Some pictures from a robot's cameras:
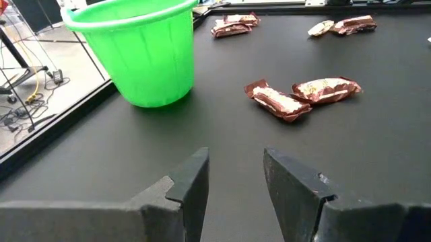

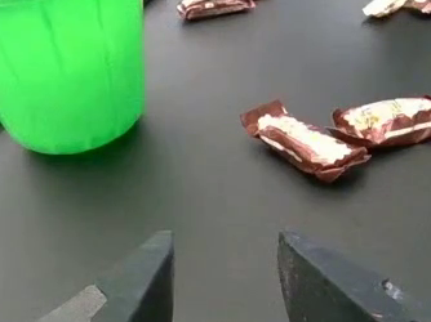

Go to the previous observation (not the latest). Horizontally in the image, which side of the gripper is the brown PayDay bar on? Right.
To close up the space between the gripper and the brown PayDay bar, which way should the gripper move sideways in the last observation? Right.
